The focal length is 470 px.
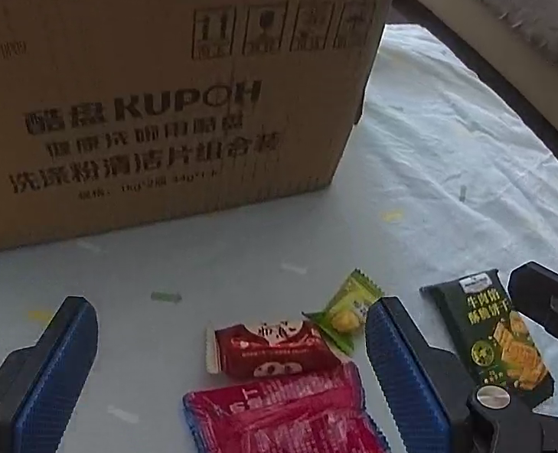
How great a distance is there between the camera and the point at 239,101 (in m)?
0.203

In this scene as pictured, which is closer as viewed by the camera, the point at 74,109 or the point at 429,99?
the point at 74,109

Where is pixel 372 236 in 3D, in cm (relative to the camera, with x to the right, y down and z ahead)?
(5.5, 0.7, 27.3)

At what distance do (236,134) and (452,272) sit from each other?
149 millimetres

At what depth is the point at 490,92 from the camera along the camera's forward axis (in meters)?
0.392

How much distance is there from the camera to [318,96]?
0.718 ft

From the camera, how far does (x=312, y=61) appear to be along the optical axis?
19.9 cm

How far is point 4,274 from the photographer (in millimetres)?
218

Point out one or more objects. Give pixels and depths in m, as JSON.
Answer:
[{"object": "larger pink-red pack", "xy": [285, 435], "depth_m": 0.179}, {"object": "open cardboard box", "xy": [122, 90], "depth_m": 0.173}, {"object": "small light green pack", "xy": [344, 312], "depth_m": 0.221}, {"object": "red pack", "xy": [267, 343], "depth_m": 0.199}]

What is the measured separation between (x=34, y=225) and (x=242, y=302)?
113mm

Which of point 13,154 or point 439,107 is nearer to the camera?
point 13,154

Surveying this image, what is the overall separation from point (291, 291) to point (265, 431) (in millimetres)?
81

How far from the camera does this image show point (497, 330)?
231mm

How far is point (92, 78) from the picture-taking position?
16.3 cm

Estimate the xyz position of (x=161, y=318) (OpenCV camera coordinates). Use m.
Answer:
(-0.056, 0.045, 0.221)

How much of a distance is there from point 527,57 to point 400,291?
2.799ft

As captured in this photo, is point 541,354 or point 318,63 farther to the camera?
point 541,354

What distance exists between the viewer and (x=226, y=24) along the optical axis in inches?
6.57
